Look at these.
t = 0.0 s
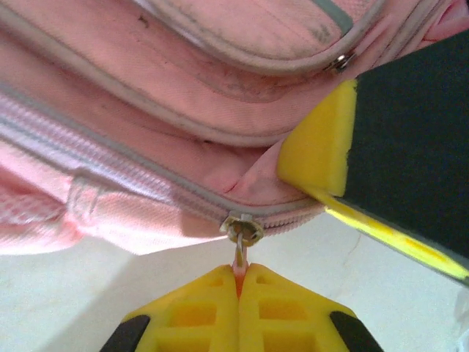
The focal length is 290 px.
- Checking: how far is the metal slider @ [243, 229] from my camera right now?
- The metal slider @ [243, 229] sits about 9 centimeters away.
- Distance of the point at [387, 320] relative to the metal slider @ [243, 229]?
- Looks like 15 centimeters.
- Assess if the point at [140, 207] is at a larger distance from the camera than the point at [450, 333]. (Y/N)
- N.
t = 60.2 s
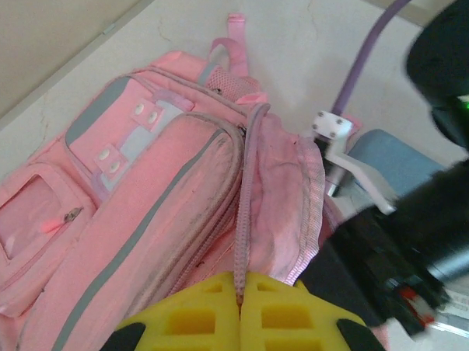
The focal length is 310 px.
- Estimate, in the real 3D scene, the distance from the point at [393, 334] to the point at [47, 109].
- It comes to 53 centimeters.
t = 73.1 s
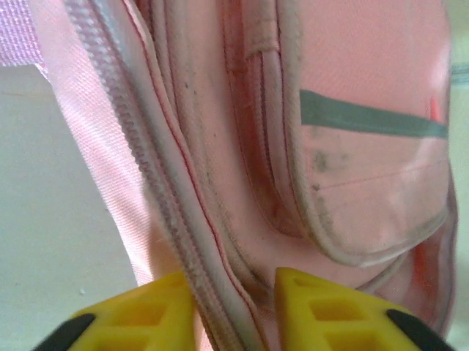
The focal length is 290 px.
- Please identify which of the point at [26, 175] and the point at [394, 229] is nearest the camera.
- the point at [26, 175]
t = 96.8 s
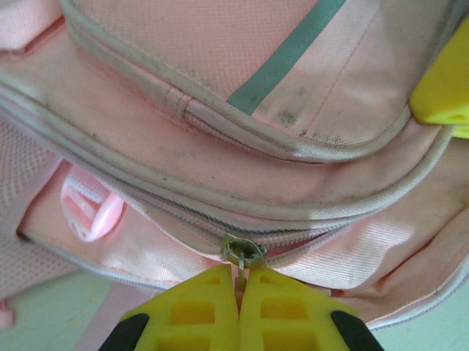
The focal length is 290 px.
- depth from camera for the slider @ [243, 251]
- Estimated at 9 centimeters.
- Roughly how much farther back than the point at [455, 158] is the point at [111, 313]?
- Around 4 centimeters deeper.
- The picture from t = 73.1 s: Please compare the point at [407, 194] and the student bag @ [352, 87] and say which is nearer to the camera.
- Pretty sure it's the student bag @ [352, 87].
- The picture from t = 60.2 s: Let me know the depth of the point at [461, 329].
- 30 centimeters or so.
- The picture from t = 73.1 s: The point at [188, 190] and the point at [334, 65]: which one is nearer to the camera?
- The closer one is the point at [188, 190].
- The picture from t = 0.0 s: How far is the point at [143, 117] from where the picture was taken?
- That's 10 centimeters.
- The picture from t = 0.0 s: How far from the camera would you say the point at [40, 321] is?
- About 14 centimeters.
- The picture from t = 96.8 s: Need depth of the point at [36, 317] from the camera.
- About 17 centimeters.
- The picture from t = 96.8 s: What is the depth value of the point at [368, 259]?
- Roughly 11 centimeters from the viewpoint.
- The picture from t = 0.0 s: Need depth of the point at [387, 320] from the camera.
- Looks like 18 centimeters.
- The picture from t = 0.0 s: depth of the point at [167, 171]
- 9 centimeters from the camera.
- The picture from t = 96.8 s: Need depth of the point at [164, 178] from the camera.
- Somewhere near 9 centimeters.
